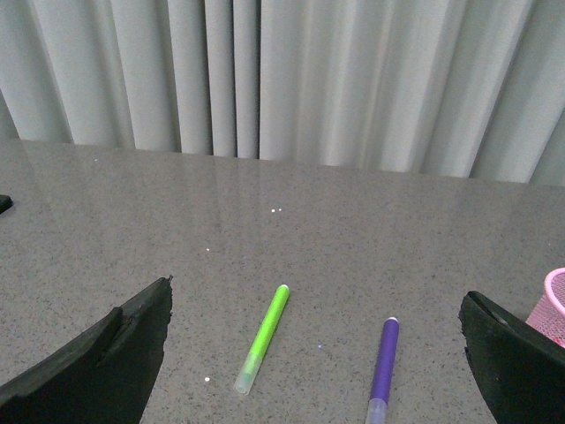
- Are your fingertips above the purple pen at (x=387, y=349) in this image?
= Yes
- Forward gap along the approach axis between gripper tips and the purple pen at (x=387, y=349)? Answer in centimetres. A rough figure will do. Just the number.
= 16
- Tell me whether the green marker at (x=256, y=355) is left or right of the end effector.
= left
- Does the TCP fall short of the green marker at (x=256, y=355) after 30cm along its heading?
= No
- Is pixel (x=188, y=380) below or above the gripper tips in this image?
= Below
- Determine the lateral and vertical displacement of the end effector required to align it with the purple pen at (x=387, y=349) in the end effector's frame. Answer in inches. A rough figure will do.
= 4 to the right, 9 down
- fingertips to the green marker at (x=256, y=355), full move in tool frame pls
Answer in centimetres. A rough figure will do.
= 3 to the left, 21 down, 15 forward
